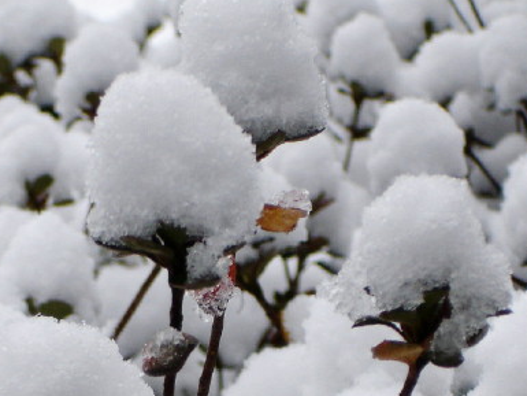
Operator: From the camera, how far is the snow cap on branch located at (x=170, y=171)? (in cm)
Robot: 35.7
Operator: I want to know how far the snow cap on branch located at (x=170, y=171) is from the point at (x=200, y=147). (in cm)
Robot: 1.0
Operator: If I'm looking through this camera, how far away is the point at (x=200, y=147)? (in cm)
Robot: 36.0
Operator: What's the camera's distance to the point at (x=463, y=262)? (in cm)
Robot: 39.1
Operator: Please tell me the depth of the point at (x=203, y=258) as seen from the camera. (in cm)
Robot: 35.5
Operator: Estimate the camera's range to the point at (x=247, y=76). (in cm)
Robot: 39.5
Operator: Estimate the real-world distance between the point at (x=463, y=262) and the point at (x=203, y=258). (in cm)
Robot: 8.1
